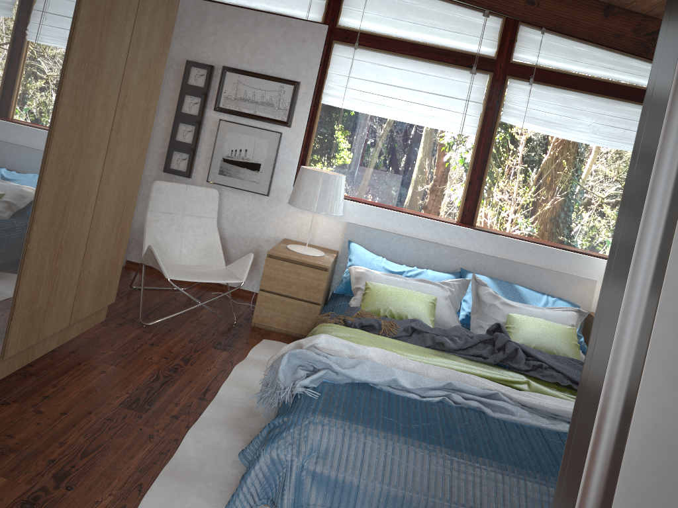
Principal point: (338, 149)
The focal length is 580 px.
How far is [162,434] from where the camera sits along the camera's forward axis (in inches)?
93.4

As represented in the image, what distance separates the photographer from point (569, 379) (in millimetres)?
2905

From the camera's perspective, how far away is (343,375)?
2.48 metres

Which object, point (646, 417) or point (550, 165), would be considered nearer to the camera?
point (646, 417)

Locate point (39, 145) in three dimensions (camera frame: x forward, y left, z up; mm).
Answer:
(2174, 1127, 13)

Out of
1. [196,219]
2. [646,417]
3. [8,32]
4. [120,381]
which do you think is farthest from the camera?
[196,219]

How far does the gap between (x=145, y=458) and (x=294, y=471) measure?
0.62 m

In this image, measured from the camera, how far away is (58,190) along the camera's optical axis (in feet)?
7.68

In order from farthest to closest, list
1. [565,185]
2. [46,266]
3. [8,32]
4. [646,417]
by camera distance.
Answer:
1. [565,185]
2. [46,266]
3. [8,32]
4. [646,417]

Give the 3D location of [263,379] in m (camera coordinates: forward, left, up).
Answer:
(2.76, 0.36, -1.10)

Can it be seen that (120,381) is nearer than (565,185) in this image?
Yes

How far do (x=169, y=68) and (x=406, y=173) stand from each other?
6.71 feet

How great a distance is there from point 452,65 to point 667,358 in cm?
423

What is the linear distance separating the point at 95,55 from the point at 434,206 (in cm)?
286

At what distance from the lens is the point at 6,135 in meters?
1.98

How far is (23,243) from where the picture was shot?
2.21 meters

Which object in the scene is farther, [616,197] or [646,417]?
[616,197]

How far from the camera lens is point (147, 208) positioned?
3.91 meters

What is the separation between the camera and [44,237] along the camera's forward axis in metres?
2.32

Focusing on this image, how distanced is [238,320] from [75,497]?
2.02 meters

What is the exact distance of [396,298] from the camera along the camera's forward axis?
3574 mm

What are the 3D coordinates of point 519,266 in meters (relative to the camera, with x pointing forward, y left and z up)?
(4.26, -1.33, -0.86)

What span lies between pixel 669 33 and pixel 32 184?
89.1 inches
